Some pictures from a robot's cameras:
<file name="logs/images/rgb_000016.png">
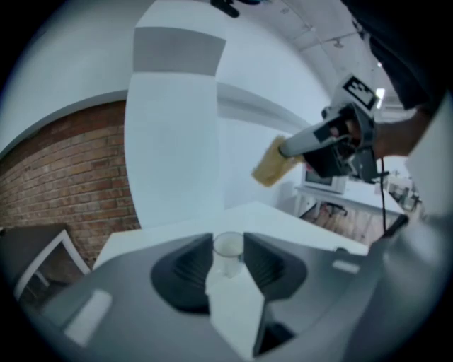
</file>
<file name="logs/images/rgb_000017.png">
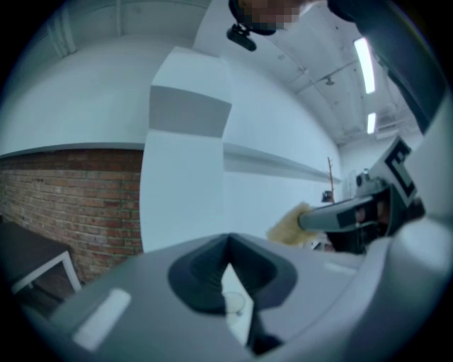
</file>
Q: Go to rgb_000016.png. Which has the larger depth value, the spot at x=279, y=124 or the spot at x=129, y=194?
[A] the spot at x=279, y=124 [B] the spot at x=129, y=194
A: A
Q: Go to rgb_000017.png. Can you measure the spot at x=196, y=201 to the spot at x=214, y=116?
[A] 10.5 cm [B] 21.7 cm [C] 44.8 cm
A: C
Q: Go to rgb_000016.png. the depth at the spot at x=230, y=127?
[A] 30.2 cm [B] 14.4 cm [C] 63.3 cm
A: C
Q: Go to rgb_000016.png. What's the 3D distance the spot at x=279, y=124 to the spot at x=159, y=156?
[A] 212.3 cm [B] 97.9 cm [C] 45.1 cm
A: B
